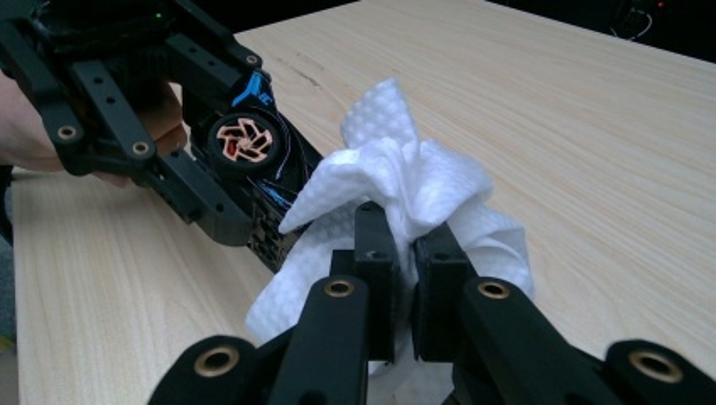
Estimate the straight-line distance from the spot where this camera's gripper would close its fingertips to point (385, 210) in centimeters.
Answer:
2.1

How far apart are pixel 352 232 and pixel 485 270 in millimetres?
39

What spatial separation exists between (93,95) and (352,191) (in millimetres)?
110

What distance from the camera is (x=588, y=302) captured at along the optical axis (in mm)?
187

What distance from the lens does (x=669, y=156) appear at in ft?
0.881

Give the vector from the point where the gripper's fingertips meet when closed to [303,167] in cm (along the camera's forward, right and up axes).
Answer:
(3.5, -3.1, 2.0)

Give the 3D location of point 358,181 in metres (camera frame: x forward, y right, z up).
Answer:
(0.091, 0.000, 0.005)

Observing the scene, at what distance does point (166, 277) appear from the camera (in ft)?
0.687

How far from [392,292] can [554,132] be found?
10.97 inches

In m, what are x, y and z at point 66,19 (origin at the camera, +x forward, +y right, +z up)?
(0.138, -0.110, 0.070)

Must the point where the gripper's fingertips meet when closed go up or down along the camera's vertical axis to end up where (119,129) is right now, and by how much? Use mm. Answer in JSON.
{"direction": "up", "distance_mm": 33}

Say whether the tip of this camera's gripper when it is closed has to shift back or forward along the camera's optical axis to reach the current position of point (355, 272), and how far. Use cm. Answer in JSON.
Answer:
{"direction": "back", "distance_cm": 3.8}

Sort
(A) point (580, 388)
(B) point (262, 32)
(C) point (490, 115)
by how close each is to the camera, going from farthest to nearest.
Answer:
(B) point (262, 32)
(C) point (490, 115)
(A) point (580, 388)

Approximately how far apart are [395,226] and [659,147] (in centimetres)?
29.2

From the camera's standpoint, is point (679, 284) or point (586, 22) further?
point (586, 22)

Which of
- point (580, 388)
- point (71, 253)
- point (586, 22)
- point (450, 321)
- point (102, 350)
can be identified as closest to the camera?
point (580, 388)

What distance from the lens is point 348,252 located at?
89 mm

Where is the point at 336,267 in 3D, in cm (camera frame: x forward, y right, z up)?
(8.3, -0.5, -1.5)

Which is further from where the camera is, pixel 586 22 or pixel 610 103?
pixel 586 22

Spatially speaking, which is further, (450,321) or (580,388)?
(450,321)

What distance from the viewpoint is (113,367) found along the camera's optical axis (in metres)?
0.173

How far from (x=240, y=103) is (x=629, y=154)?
277 millimetres

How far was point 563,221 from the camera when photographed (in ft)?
0.744

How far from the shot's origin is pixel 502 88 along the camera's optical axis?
35.1 centimetres

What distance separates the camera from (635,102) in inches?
12.75

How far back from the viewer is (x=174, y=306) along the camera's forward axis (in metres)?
0.196

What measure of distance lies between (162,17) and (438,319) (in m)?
0.170
